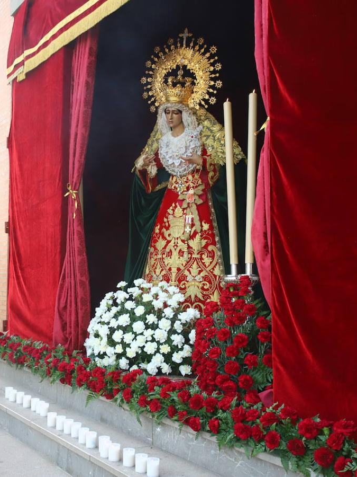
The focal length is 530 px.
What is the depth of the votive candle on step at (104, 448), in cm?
274.6
